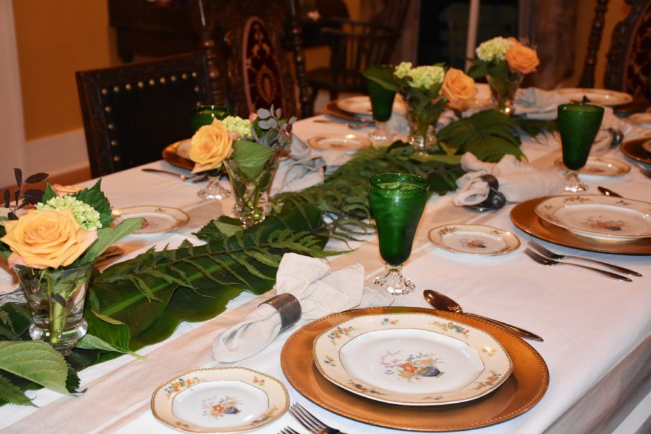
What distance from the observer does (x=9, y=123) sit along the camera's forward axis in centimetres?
187

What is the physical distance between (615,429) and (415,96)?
887mm

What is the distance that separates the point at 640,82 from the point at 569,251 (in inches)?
67.0

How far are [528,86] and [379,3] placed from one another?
4.11 feet

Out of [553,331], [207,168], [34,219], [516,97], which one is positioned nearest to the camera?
[34,219]

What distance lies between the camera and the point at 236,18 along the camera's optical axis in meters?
2.31

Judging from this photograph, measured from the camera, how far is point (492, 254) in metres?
1.19

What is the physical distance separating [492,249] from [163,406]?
647mm

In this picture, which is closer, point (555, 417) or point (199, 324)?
point (555, 417)

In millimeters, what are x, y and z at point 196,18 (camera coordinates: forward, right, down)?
(2240, -382, -587)

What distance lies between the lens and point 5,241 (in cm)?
77

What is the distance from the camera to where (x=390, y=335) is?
92cm

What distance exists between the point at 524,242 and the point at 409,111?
547 millimetres

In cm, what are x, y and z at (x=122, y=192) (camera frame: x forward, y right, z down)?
(154, -41, -5)

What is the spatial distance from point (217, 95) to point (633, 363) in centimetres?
148

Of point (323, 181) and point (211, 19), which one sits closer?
point (323, 181)

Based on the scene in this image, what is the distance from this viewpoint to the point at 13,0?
390cm

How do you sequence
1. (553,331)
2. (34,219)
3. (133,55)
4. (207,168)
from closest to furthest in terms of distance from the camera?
(34,219) < (553,331) < (207,168) < (133,55)

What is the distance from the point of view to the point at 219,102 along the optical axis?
217 cm

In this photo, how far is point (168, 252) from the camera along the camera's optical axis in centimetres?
111

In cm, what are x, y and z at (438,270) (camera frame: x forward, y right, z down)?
(117, 17, 8)

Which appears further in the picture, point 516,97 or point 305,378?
point 516,97

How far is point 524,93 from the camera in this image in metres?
2.14
